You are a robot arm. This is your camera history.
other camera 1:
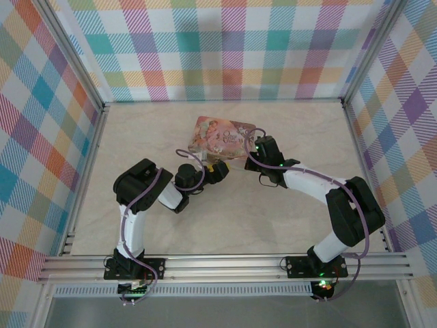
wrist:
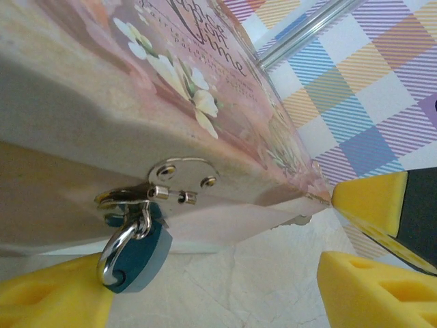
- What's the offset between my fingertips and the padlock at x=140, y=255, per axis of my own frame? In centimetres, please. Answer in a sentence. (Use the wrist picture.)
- In the tool frame, the padlock at x=140, y=255 is offset from the fingertips by 2.3 cm left, 1.3 cm up and 0.8 cm back.
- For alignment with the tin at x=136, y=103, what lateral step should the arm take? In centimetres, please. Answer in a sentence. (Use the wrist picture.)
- The left/right displacement of the tin at x=136, y=103 relative to the tool tip is 1.5 cm left.
